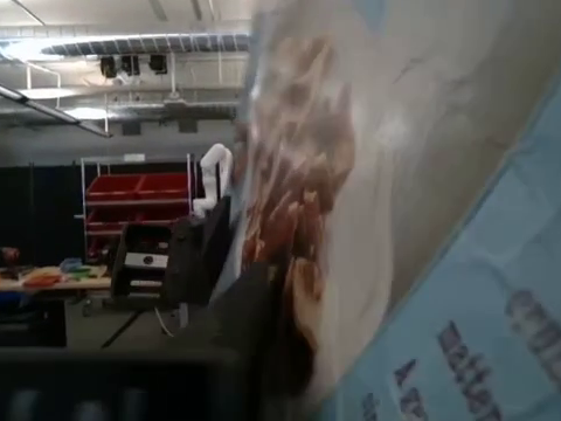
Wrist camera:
### Say the depth of the surface at (76, 26). No need to be exact.
376 cm

### I'd like the distance from the camera to the surface at (82, 30). No need to be exact.
375 cm

### Which is farther away in this picture, the surface at (20, 235) or the surface at (116, 138)?
the surface at (116, 138)

### Depth to the surface at (193, 61), please. No need to be exact.
437 cm

### Quick one: depth of the surface at (168, 88)? No need to be exact.
454 cm

### How far does the surface at (178, 140) lie from the point of view of this shot? No need to be exact.
497 cm

